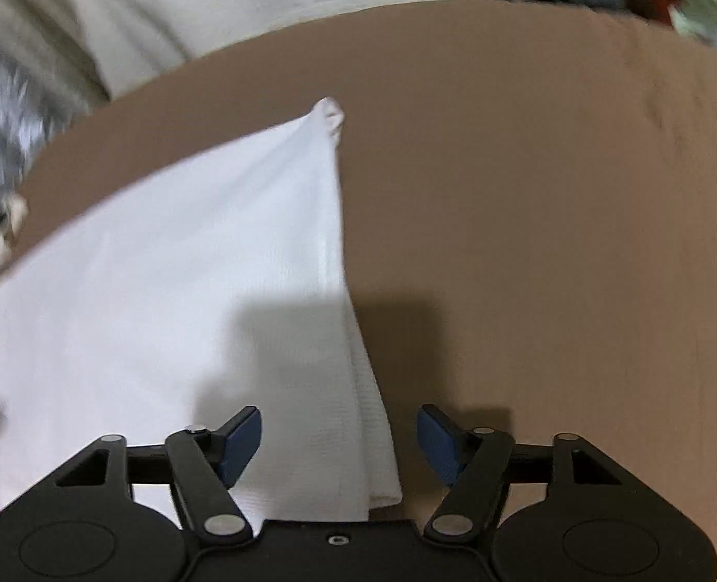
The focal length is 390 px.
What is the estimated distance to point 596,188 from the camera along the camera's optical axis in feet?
0.66

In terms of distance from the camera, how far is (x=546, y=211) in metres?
0.20

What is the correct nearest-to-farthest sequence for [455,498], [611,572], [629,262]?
[611,572], [455,498], [629,262]

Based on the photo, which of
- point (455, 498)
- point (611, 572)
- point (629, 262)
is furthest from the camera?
point (629, 262)

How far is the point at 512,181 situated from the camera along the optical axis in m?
0.22

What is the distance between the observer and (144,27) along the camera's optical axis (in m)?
0.60

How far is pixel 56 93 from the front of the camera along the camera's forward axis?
830 millimetres

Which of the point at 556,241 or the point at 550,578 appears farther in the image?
the point at 556,241

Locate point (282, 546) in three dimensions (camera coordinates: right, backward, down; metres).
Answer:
(-0.012, -0.049, 0.039)

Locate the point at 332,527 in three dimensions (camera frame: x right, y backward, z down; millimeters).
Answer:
(-4, -55, 39)

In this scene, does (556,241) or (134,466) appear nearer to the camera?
(134,466)

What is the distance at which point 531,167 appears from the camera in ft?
0.71

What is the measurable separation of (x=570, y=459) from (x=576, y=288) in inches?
5.19

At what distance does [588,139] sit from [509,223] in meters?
0.10

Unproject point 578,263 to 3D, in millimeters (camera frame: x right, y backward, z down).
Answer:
(120, -188, -18)

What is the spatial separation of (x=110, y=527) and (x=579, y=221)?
0.24 meters

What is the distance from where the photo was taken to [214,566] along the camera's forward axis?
0.04 m

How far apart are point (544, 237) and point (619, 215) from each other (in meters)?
0.06

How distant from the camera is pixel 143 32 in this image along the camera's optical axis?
23.98 inches

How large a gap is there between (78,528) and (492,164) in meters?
0.25

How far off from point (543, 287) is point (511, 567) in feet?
0.56

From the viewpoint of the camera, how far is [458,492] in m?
0.07

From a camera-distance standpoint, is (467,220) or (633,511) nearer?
(633,511)
